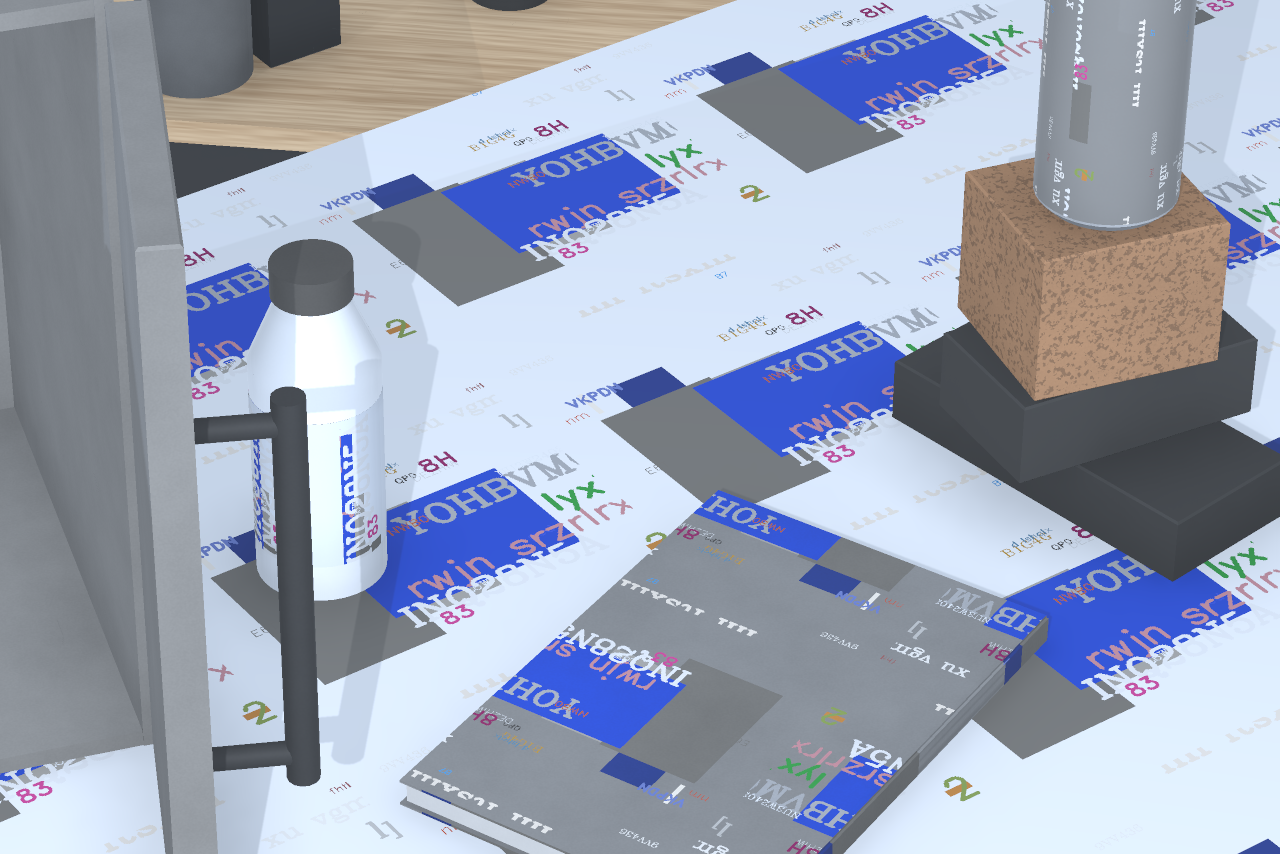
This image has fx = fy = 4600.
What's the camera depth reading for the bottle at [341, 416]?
About 1.63 m.

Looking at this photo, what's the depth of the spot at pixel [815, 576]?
About 1.67 m.

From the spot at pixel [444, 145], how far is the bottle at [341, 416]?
About 0.33 m.

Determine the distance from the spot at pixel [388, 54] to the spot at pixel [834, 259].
About 0.99 m.

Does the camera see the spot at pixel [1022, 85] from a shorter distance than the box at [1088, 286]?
No.

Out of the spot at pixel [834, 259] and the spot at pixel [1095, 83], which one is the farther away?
The spot at pixel [834, 259].

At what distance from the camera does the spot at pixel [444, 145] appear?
About 1.94 m.

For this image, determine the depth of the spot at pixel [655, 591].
About 1.66 m.

